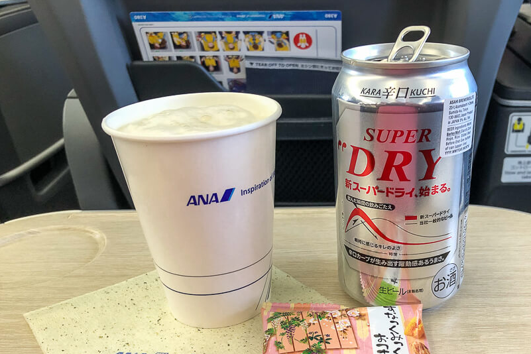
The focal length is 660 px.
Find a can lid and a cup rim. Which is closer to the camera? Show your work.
Can lid: at (406, 53), depth ≈ 31.3 cm
Cup rim: at (196, 134), depth ≈ 27.3 cm
Depths: 27.3 < 31.3
Closer: cup rim
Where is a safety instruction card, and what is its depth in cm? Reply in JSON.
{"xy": [238, 39], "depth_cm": 43.0}
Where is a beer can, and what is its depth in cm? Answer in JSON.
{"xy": [404, 168], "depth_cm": 29.2}
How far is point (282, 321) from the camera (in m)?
0.312
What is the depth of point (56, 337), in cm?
32.7
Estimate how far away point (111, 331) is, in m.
0.331
